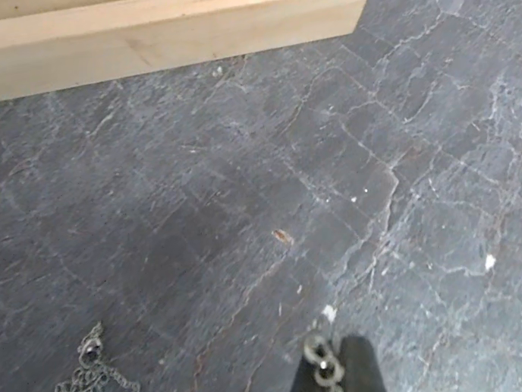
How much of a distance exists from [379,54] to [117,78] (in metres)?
0.087

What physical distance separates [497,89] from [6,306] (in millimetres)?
164

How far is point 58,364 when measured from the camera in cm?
16.0

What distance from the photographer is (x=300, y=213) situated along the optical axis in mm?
162

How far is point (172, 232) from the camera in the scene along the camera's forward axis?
0.162m

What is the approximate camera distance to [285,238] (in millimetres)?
162

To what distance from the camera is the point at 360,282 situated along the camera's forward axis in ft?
0.526

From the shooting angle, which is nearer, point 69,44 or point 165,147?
point 69,44

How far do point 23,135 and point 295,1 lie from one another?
0.092 m

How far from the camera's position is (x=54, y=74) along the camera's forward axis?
153 mm

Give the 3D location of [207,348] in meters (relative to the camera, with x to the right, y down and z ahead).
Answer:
(-0.014, 0.039, 0.159)

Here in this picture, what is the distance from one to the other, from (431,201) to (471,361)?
45 mm

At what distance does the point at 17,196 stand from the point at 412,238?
0.120m

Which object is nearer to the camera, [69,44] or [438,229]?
[69,44]

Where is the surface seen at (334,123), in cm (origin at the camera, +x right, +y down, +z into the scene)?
(2.5, -2.3, 16.4)

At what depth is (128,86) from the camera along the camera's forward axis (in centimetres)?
16.6

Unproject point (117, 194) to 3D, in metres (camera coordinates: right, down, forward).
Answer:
(-0.042, -0.002, 0.163)

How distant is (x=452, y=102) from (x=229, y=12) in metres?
0.083

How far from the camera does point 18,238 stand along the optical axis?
0.163 m

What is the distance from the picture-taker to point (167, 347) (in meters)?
0.160
